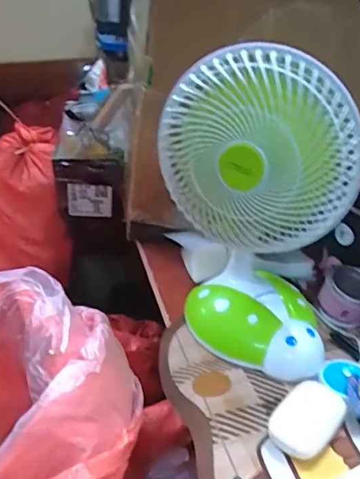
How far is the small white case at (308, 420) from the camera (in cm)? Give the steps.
Opposite edges: (330, 388), (283, 451)
Physical span ≈ 8.2 cm
Apparent span = sqrt((330 - 283)^2 + (451 - 388)^2) = 79 px
Focal length ≈ 500 px
Depth = focal length * physical span / apparent span = 500 * 8.2 / 79 = 51.9 cm
